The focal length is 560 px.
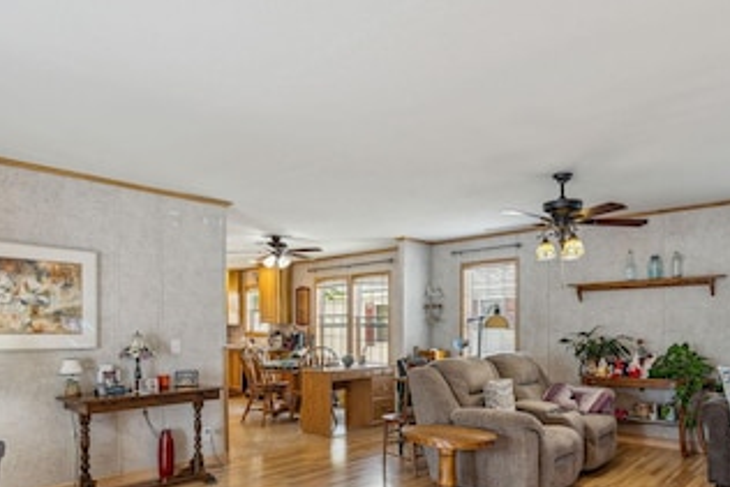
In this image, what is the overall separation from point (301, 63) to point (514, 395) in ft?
12.2

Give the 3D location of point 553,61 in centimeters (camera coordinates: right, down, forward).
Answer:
(91, -84, 280)

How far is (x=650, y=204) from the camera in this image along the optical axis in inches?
230

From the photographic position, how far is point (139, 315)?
5082 millimetres

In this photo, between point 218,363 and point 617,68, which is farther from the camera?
point 218,363

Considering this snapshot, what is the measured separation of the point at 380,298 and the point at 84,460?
5227 millimetres

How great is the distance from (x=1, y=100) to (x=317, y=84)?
5.93ft

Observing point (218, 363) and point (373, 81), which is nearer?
point (373, 81)

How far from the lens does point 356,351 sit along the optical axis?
9.00 m

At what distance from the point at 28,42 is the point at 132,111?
31.8 inches

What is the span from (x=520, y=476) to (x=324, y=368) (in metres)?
3.91

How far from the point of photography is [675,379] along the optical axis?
5.37 m

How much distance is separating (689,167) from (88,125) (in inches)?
174

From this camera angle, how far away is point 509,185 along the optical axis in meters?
5.11

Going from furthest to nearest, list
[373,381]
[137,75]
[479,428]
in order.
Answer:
[373,381], [479,428], [137,75]

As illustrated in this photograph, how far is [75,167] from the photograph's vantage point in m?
4.70

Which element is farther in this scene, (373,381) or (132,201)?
(373,381)

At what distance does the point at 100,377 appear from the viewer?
467cm

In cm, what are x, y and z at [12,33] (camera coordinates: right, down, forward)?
(-150, -87, 264)

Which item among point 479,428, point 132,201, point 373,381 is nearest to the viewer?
point 479,428

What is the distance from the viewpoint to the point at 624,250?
642 centimetres

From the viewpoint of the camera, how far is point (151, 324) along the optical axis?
5.14m

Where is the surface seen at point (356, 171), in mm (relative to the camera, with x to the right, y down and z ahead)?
(-52, -540, 4706)
